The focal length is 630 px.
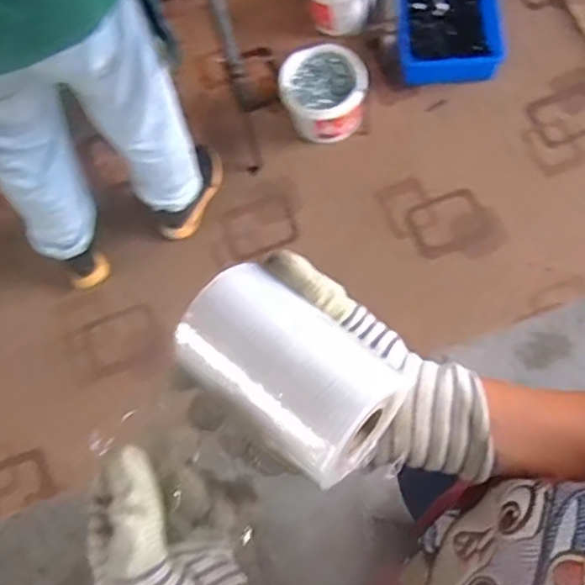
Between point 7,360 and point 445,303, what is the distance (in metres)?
1.059

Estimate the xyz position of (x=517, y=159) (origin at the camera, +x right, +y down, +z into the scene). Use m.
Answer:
(0.567, -0.336, 1.567)

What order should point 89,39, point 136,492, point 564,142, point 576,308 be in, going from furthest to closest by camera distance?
point 564,142
point 576,308
point 89,39
point 136,492

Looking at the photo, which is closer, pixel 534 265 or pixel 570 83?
pixel 534 265

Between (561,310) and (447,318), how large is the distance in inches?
10.02

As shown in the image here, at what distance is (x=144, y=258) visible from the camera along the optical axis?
5.092 ft

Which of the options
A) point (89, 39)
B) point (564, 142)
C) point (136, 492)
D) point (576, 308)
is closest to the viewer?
point (136, 492)

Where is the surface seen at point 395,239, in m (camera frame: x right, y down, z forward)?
(0.249, -0.129, 1.514)

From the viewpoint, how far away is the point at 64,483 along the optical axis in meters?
1.427

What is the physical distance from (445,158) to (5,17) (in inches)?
42.20

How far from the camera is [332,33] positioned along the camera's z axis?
1701mm

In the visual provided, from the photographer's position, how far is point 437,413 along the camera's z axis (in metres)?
0.330

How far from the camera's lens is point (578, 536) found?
25.9 cm

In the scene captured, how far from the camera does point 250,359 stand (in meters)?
0.306

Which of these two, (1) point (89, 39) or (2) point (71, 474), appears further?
(2) point (71, 474)

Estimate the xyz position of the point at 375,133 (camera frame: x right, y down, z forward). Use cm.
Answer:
(21.1, -40.6, 159.3)

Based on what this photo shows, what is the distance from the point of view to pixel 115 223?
1.513m

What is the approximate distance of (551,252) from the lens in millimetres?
1455

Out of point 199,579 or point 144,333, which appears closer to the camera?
point 199,579

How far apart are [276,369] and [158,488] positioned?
0.251ft

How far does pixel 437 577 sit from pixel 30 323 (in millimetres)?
1457

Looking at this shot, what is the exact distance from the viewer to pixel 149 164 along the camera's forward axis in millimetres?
1273

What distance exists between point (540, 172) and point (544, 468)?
1.373m
